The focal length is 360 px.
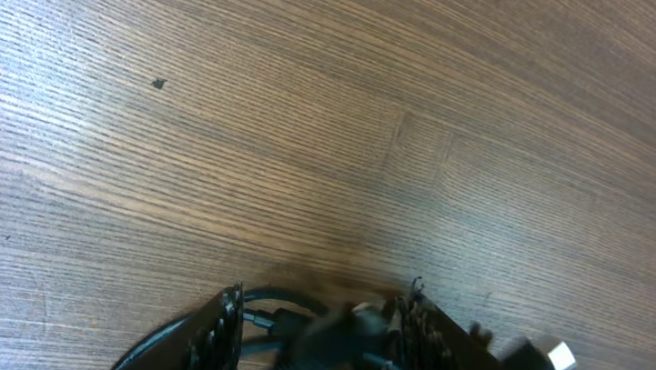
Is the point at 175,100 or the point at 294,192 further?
the point at 294,192

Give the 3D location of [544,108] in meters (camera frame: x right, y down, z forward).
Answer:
(0.145, -0.051, 0.239)

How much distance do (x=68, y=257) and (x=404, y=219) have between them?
173 millimetres

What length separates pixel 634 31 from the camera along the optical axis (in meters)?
0.257

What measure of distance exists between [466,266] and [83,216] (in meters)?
0.216

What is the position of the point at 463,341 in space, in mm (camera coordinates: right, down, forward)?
(25, 29, 67)

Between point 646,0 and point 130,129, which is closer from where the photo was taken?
point 130,129

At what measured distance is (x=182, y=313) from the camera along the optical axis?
0.598ft

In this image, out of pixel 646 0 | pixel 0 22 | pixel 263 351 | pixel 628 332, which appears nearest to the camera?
pixel 0 22

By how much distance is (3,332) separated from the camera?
6.30 inches

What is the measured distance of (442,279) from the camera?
0.746ft

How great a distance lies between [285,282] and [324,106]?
0.322ft

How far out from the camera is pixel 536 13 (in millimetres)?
230

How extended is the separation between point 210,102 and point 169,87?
2.0 centimetres

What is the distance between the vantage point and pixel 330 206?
0.657 feet

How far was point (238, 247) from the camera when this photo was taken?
0.614ft

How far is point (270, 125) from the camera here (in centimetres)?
18.6

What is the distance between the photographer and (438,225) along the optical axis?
22.3cm

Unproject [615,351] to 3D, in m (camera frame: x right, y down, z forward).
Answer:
(0.228, 0.132, 0.284)

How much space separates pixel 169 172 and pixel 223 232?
40mm

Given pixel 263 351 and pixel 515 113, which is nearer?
pixel 263 351

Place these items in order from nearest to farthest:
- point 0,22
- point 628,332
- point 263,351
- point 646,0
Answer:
point 0,22
point 263,351
point 646,0
point 628,332

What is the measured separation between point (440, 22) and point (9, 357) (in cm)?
27.6
